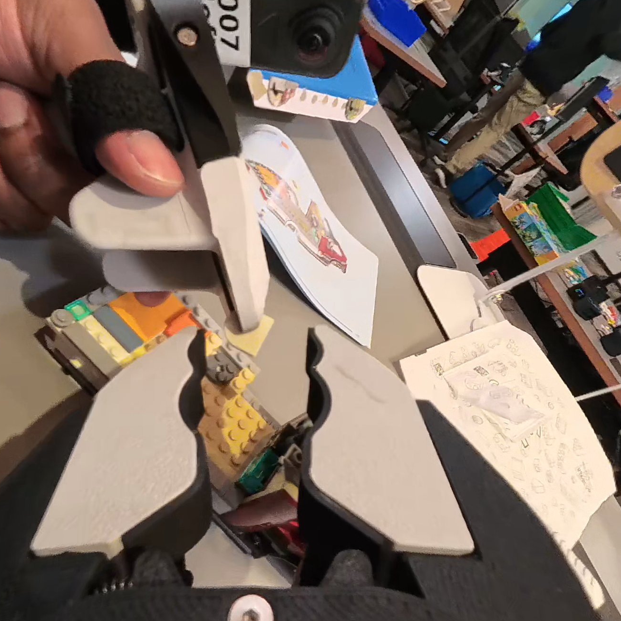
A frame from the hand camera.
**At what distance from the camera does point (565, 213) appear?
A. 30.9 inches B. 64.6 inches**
B

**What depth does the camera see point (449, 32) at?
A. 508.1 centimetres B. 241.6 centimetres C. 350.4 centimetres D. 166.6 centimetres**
C

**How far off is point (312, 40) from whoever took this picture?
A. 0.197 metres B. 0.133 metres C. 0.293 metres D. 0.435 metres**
A

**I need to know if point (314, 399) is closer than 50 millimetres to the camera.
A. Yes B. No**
B

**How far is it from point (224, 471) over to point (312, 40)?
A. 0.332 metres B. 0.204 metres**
B

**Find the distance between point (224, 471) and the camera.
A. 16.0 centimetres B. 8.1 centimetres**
A

